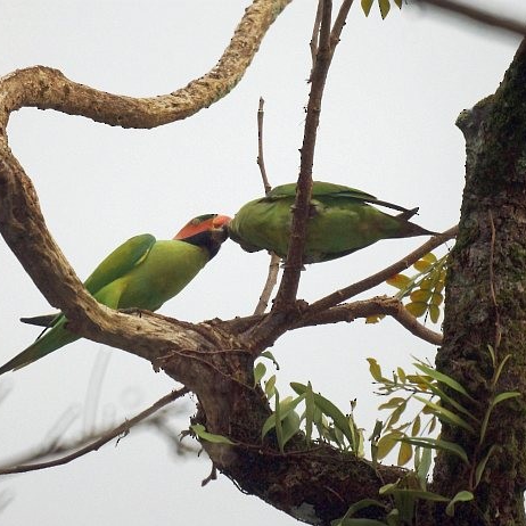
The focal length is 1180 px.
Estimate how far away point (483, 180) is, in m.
0.811
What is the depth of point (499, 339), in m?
0.784
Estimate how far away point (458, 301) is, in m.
0.810
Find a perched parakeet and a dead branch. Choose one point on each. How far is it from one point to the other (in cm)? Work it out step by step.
Perched parakeet: at (117, 289), depth: about 104.6 cm
Dead branch: at (272, 255), depth: about 107.1 cm
Gap in the image plane: about 14.3 cm
Depth gap = 107.1 - 104.6 = 2.5 cm
Total distance = sqrt(gap in the image plane^2 + depth gap^2) = sqrt(14.3^2 + 2.5^2) = 14.5 cm
